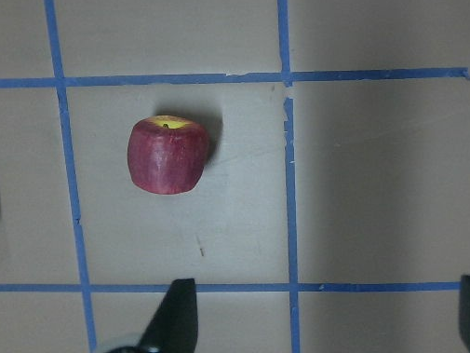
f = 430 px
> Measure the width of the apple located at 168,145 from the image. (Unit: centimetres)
My estimate is 7.2 centimetres.
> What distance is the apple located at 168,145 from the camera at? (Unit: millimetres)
Roughly 394 millimetres from the viewpoint.
